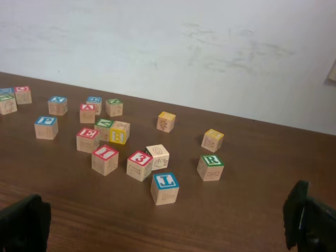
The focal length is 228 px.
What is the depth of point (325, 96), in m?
0.564
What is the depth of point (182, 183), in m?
0.362
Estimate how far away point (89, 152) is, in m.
0.395
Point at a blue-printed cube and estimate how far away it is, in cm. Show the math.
Location: (165, 188)
Edge pixels: (163, 173), (166, 204)
Size in the image = sqrt((166 - 163)^2 + (204 - 173)^2) = 31 px
Physical size: about 4.3 cm
Depth = focal length * physical size / size in the image = 228 * 4.3 / 31 = 31.6 cm
